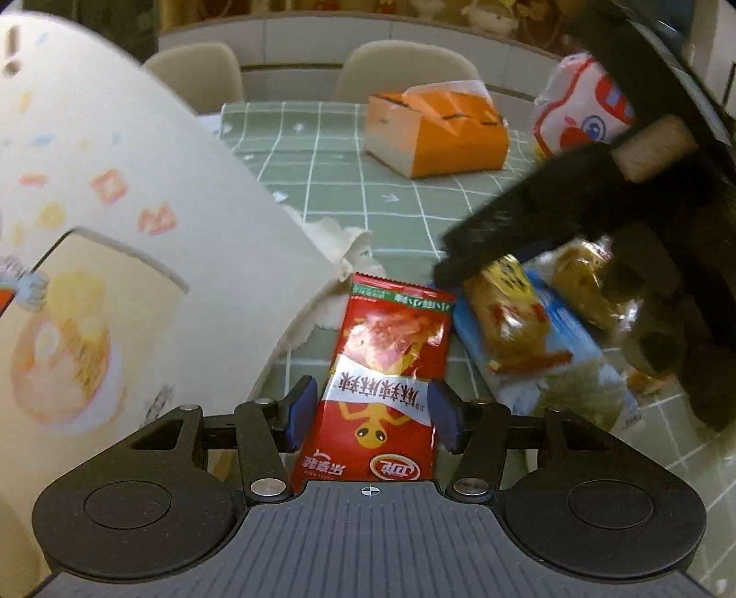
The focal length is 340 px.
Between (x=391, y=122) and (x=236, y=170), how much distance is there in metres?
0.229

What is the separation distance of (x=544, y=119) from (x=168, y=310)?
48.2cm

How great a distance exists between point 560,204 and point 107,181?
0.160 metres

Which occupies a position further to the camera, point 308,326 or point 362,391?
point 308,326

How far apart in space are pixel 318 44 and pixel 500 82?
2.124 ft

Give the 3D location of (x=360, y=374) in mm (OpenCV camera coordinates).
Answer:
(-4, 32, 155)

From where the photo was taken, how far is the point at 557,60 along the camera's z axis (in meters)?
0.883

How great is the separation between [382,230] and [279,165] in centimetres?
15.3

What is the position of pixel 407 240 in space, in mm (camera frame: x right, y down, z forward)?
(29, -49, 260)

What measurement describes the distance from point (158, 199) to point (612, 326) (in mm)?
271

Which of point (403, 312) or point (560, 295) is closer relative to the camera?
point (403, 312)

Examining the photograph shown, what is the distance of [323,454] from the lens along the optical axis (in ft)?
0.436

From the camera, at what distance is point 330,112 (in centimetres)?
41.2

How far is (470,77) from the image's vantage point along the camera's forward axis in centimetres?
74.0

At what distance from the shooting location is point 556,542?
1.64 inches

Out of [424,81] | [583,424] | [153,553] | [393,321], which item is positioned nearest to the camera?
[153,553]

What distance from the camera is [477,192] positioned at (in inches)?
12.92

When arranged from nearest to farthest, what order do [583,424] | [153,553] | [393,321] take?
[153,553] < [583,424] < [393,321]

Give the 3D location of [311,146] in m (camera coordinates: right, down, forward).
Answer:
(-0.068, -0.186, 0.371)

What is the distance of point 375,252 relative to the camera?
0.246 m

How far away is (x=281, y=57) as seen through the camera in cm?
91.9

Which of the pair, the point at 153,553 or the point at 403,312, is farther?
the point at 403,312

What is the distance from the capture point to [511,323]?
164 millimetres
